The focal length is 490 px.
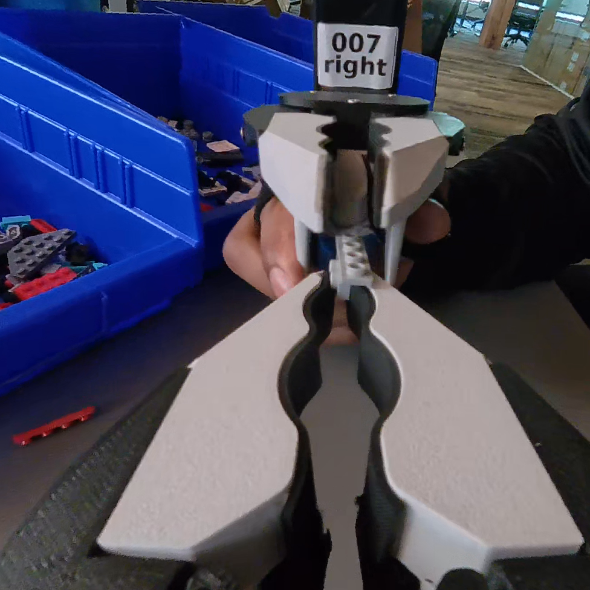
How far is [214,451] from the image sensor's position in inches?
3.06

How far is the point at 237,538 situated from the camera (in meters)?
0.07

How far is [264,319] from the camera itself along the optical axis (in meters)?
0.11

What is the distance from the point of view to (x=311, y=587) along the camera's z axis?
18.0 centimetres

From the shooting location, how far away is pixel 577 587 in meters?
0.05

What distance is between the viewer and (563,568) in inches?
2.23

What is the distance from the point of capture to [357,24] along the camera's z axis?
23.9cm

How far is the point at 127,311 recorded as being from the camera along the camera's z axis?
25.3cm

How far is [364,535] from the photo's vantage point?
0.651 ft
